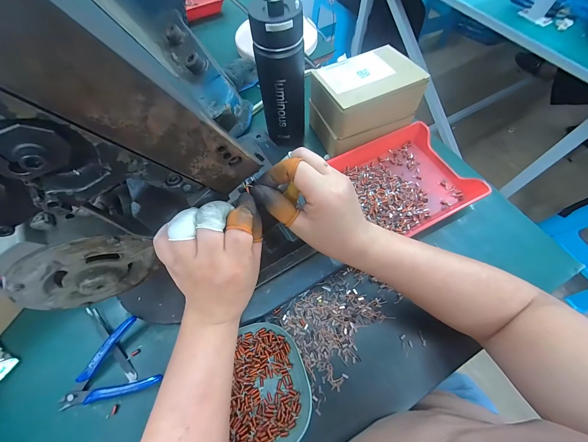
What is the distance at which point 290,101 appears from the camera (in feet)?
1.357

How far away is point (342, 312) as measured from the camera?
35.2cm

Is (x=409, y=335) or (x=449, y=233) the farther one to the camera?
(x=449, y=233)

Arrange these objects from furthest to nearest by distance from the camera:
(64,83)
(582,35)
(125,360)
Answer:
(582,35) → (125,360) → (64,83)

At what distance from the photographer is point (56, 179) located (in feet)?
0.478

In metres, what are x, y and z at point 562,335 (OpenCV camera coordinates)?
(0.231, 0.098, 0.220)

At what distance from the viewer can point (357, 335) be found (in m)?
0.339

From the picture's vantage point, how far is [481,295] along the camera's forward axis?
0.844 ft

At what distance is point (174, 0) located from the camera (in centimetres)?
22.8

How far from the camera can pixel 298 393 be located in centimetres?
30.9

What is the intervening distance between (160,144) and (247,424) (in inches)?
12.27

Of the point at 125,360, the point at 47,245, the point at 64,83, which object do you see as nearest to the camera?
the point at 64,83

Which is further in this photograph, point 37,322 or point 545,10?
point 545,10

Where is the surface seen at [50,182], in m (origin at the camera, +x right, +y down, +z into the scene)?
(-0.136, -0.022, 0.143)

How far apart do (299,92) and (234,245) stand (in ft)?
1.063

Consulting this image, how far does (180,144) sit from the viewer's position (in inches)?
6.25

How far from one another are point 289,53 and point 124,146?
0.964 feet

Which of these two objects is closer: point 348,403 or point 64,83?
point 64,83

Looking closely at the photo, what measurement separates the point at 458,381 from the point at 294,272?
1.078ft

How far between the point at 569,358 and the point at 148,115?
1.143ft

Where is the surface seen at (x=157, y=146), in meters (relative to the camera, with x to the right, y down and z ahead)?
(-0.081, -0.044, 0.152)

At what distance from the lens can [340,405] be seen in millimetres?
304

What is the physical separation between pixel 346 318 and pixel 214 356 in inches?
7.18
